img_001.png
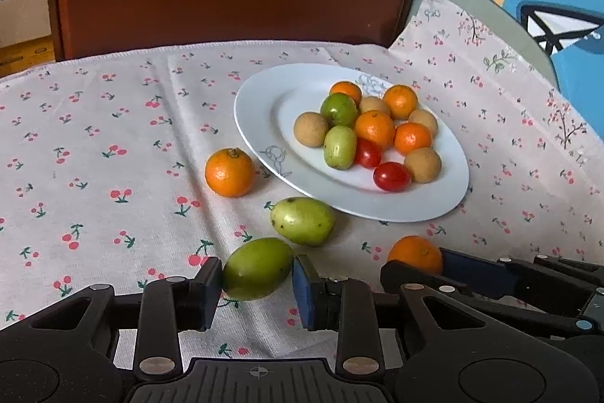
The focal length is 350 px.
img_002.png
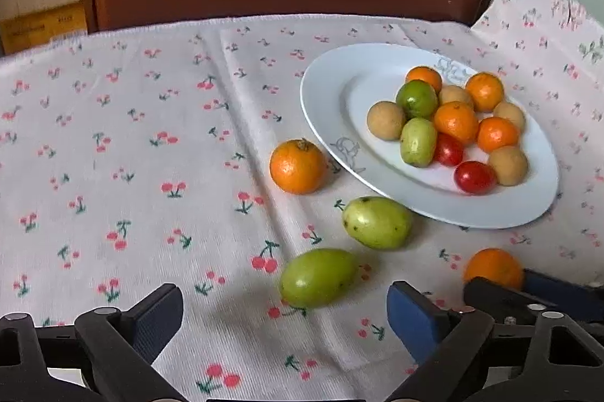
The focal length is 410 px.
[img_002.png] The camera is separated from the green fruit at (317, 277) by 0.173 m.
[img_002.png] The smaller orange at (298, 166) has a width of 0.033 m.
